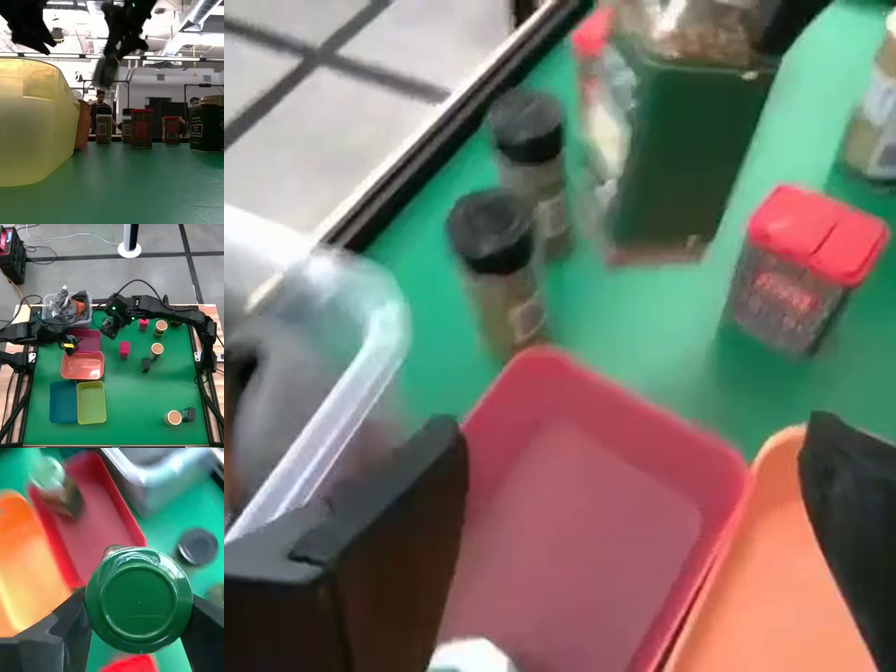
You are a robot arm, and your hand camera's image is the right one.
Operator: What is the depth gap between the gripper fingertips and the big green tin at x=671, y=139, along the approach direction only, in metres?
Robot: 0.10 metres.
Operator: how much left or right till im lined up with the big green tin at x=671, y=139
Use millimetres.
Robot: Right by 18 millimetres.
